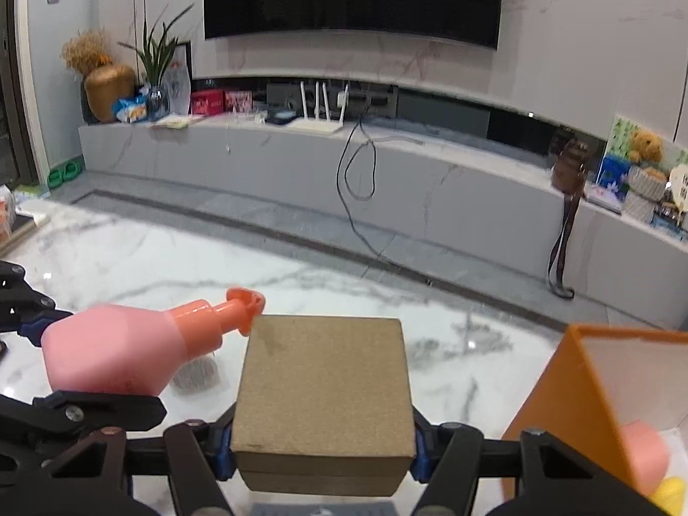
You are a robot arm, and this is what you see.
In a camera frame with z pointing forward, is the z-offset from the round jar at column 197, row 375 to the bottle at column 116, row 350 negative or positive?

negative

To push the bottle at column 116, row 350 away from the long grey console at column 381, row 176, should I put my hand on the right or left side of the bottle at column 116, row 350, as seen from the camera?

right

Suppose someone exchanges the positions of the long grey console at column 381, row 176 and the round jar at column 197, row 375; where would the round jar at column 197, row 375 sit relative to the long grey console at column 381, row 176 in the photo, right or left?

right

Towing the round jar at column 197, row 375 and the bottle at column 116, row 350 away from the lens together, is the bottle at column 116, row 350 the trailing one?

yes

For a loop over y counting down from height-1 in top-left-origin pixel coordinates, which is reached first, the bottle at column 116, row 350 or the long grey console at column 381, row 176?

the bottle

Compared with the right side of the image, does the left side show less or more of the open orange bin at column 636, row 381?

less

